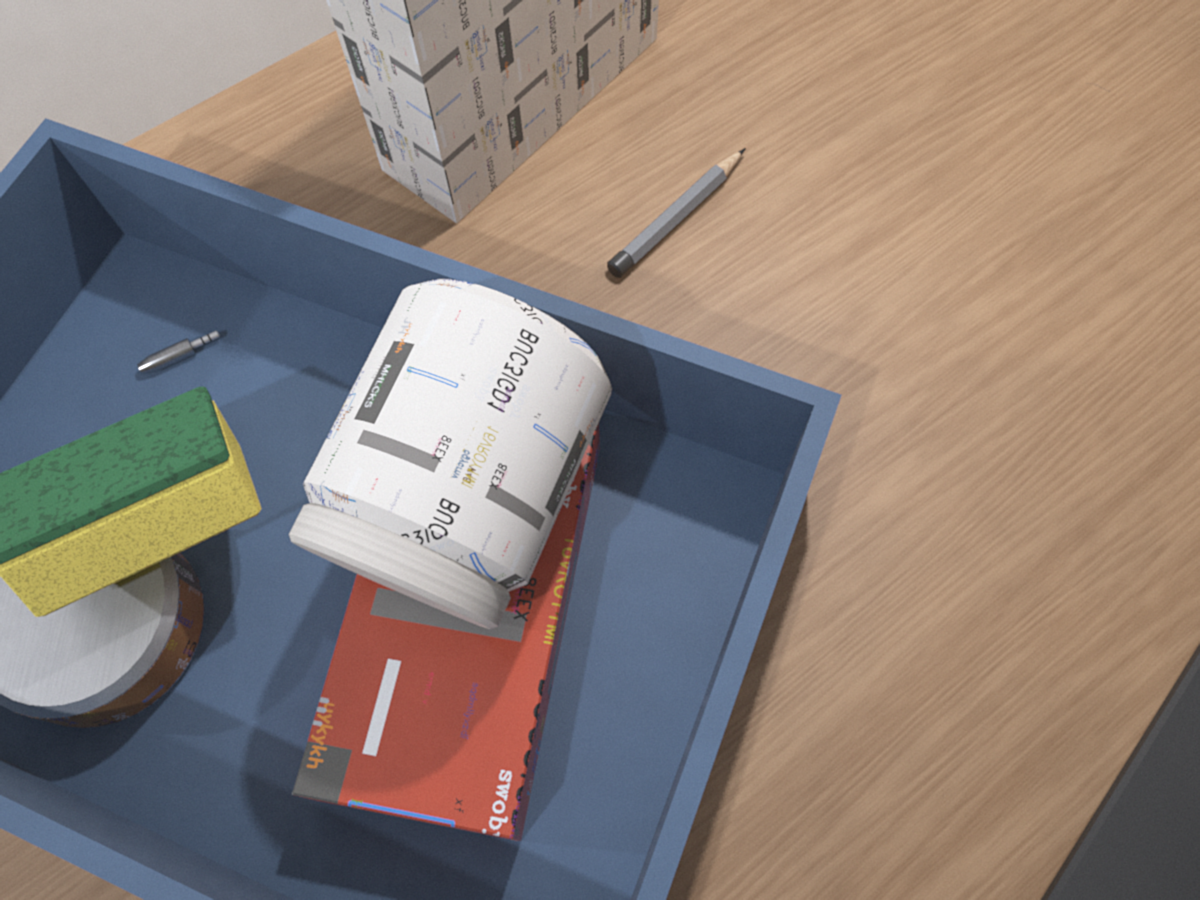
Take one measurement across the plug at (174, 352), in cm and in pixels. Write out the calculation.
Actual size ≈ 4.0 cm
Edge pixels: (139, 369), (218, 333)
Size in pixels = √((218 - 139)² + (369 - 333)²) = 87 px
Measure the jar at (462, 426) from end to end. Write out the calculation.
Actual size ≈ 10.4 cm
Edge pixels: (391, 588), (518, 301)
Size in pixels = √((518 - 391)² + (588 - 301)²) = 314 px
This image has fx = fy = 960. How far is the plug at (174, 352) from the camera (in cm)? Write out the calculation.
Depth = focal length · actual size / size in pixels = 960 · 4.0 / 87 = 44.1 cm
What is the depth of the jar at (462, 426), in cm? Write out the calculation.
Depth = focal length · actual size / size in pixels = 960 · 10.4 / 314 = 31.8 cm
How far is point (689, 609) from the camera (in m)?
0.42
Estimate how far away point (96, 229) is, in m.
0.48
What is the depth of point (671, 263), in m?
0.49
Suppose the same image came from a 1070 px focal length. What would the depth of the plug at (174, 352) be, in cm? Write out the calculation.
Depth = focal length · actual size / size in pixels = 1070 · 4.0 / 87 = 49.2 cm
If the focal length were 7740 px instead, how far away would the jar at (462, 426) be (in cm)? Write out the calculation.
Depth = focal length · actual size / size in pixels = 7740 · 10.4 / 314 = 256.4 cm
